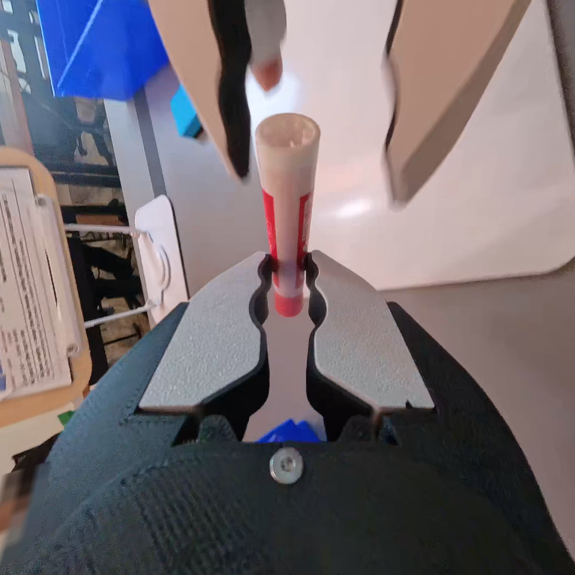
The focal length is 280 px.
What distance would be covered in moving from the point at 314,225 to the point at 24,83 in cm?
210.8

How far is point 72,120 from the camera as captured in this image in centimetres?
187.9

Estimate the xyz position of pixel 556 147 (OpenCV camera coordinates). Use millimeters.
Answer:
(144, -75, 145)

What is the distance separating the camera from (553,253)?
0.155 m

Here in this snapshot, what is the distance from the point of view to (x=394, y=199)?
0.300 feet

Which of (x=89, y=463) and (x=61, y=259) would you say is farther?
(x=61, y=259)

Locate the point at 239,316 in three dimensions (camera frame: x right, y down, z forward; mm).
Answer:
(-15, 9, 89)

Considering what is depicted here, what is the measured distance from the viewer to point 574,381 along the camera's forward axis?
0.531 ft

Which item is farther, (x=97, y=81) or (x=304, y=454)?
(x=97, y=81)

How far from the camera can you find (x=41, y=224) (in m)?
0.352

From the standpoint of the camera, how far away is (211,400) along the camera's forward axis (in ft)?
0.217

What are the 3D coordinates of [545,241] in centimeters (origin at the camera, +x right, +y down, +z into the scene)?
(14.6, -2.6, 15.6)

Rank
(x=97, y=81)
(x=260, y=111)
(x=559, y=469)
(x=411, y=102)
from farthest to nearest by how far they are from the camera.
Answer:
(x=97, y=81)
(x=260, y=111)
(x=559, y=469)
(x=411, y=102)

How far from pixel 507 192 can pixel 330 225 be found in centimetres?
12.7

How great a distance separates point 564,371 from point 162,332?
21.6 cm

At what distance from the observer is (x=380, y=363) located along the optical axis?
0.244ft

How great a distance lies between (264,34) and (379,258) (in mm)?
166

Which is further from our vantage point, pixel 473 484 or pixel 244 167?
pixel 244 167

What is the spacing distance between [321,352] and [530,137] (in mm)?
177

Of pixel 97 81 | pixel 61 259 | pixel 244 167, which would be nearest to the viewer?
pixel 244 167

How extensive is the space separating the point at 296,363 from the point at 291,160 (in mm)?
270

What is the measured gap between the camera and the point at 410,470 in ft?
0.167

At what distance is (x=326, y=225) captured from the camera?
0.254 meters
